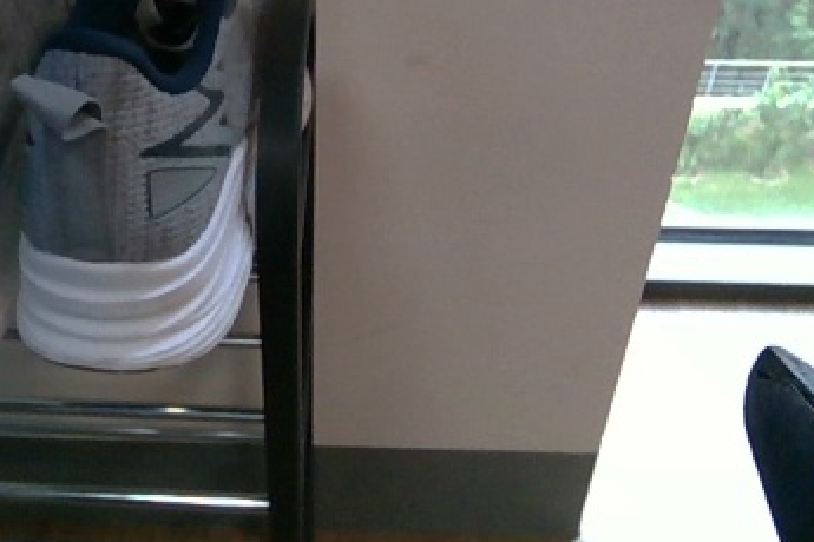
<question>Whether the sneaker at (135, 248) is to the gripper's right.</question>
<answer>nope</answer>
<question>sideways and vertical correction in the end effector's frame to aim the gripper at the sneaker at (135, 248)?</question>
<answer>Move 5.3 centimetres left and 9.8 centimetres down.</answer>
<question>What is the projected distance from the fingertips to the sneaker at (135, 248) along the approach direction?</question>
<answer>16.0 centimetres from the fingertips.</answer>
